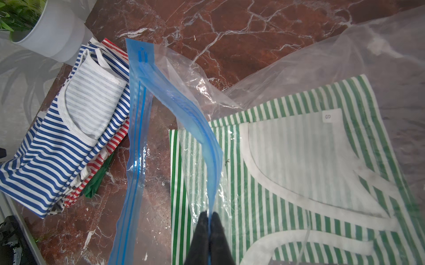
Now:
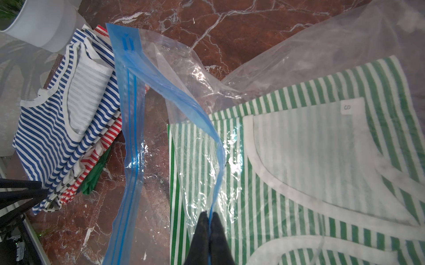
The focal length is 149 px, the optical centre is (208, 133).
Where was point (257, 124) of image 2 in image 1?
[252, 130]
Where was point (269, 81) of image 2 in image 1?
[262, 93]
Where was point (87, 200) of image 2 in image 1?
[89, 204]
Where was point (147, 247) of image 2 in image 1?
[149, 247]
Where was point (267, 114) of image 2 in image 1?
[260, 121]
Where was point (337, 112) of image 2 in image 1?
[319, 120]
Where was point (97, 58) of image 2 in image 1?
[108, 68]
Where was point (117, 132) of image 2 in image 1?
[121, 138]
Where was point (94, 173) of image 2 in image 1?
[97, 177]
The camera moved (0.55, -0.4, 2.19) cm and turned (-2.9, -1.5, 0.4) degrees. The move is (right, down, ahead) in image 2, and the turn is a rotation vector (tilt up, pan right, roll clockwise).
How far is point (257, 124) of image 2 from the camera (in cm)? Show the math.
Match in image 1: (252, 130)
Lens distortion: small
Without the rotation = (252, 130) rotated by (2.9, 1.5, -0.4) degrees = (256, 122)
Shift in y = 122 - 124 = -2 px, too small to triangulate
Estimated depth ≈ 20.0 cm
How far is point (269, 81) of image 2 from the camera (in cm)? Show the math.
Match in image 1: (262, 93)
Lens distortion: small
Without the rotation = (262, 93) rotated by (2.9, 1.5, -0.4) degrees = (267, 84)
Shift in y = 84 - 81 = 3 px, too small to triangulate
Estimated depth ≈ 20.5 cm
